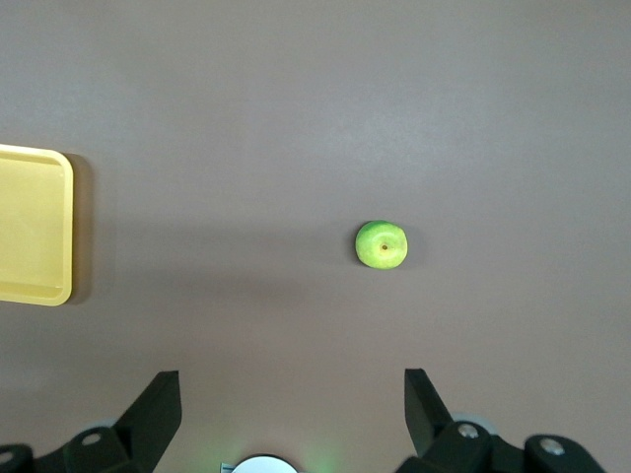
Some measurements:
To grasp the apple @ (380, 241), what opening width is needed? Answer in millimeters. A rough figure will do. 77 mm
